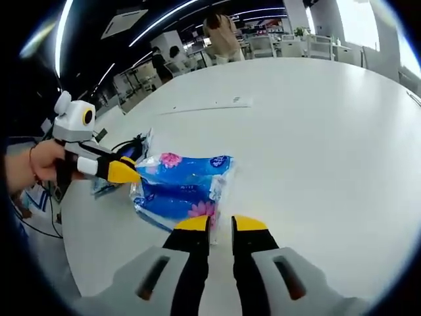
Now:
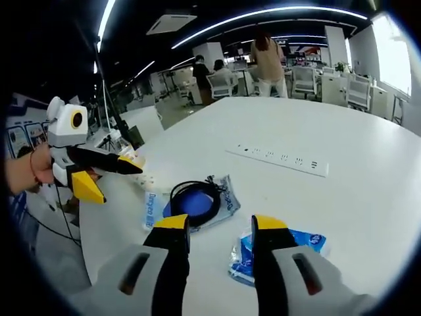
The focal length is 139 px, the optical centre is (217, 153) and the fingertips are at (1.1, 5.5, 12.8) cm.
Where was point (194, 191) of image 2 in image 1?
[128, 148]
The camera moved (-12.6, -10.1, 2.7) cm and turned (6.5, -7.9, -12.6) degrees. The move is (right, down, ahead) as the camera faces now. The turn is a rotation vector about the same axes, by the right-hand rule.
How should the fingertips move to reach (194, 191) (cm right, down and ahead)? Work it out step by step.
Same point in image 1: (128, 148)
Lens distortion: too large to triangulate
Depth by eye ≈ 29.6 cm
Right of the camera ≈ -5.2 cm
Down from the camera ≈ 8.3 cm
From the fingertips = (right, down, depth) − fingertips = (-5.2, 8.3, 29.6) − (1.1, 5.5, 12.8) = (-6.3, 2.8, 16.8) cm
Is that point where the fingertips would close? no
